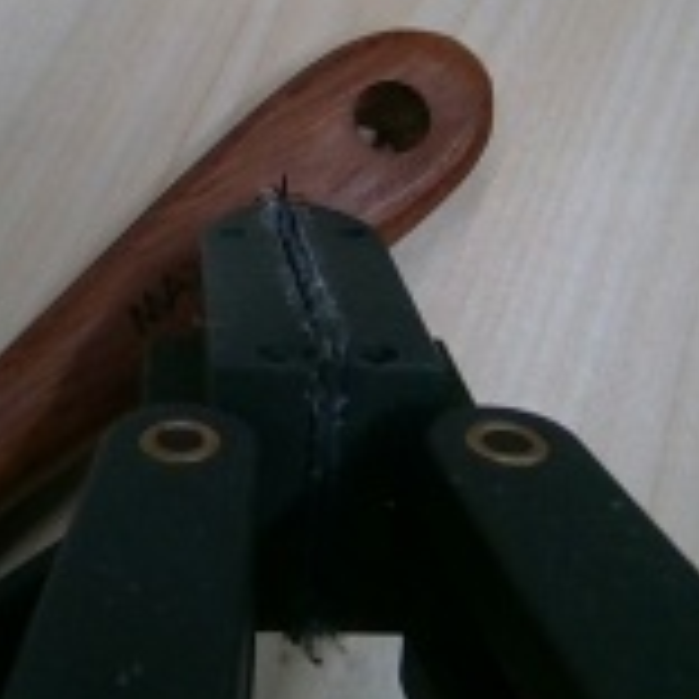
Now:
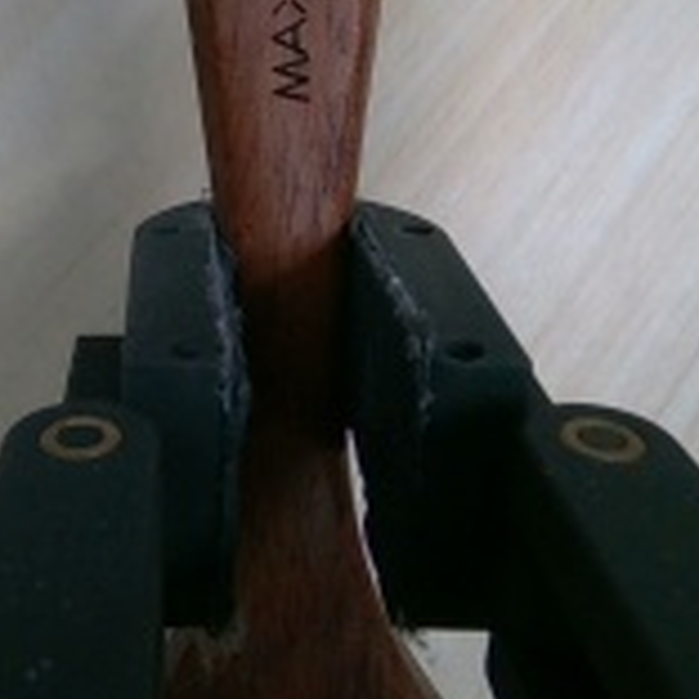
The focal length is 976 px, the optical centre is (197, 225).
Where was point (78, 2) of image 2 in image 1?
out of view
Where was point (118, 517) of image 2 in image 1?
on the gripper
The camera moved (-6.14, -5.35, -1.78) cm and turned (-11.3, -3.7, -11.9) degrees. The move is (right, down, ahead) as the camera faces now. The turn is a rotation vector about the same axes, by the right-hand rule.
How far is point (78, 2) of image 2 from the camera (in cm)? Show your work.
Match in image 1: out of view, so can't triangulate
Depth ≈ 14.0 cm
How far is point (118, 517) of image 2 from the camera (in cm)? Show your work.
Match in image 1: it moves with the camera, so can't triangulate
Depth ≈ 6.3 cm
